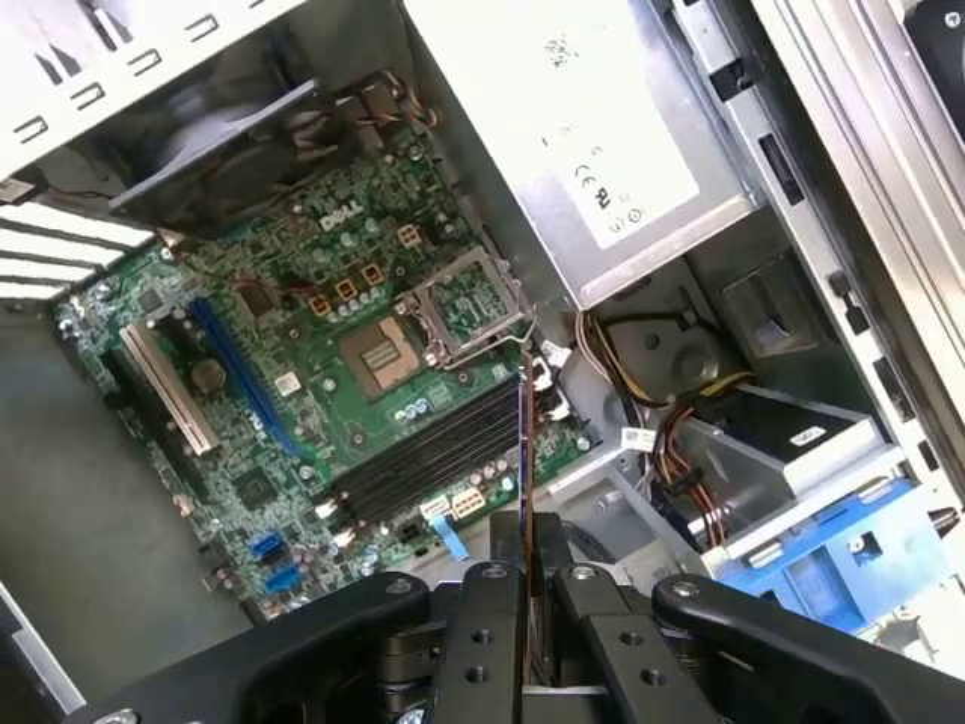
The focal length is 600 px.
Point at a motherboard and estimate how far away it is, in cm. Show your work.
Position in the image: (309, 368)
Edge pixels: (161, 479), (511, 278)
Apparent size = sqrt((511 - 161)^2 + (479 - 278)^2) = 404 px
Actual size: about 25.1 cm
Depth = focal length * actual size / apparent size = 600 * 25.1 / 404 = 37.3 cm
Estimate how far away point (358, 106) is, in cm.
30.1
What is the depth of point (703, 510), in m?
0.367
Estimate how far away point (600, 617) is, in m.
0.097
